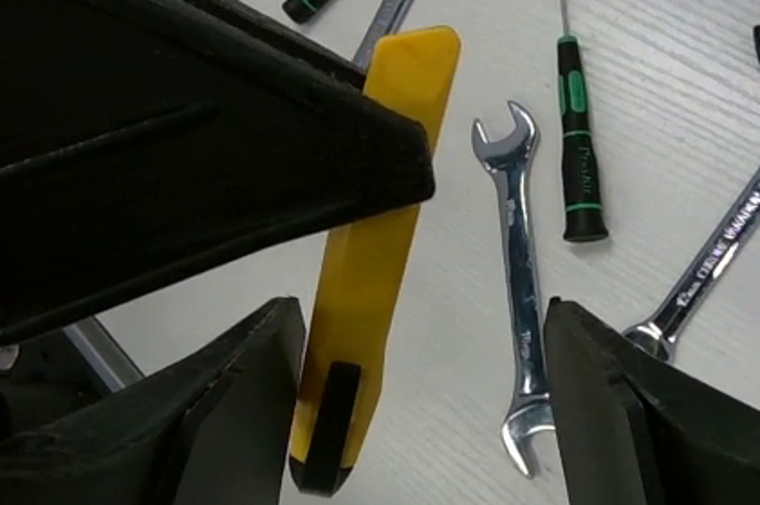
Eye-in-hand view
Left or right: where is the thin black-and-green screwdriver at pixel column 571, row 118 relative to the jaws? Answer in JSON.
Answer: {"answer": "right"}
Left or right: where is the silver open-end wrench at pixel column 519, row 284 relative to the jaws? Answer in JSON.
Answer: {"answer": "right"}
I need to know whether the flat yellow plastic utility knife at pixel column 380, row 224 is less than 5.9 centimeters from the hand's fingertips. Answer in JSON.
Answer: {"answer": true}
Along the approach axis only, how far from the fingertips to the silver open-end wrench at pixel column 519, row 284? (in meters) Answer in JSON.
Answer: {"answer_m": 0.109}
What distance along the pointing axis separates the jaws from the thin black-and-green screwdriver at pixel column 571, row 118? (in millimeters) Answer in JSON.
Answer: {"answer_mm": 163}
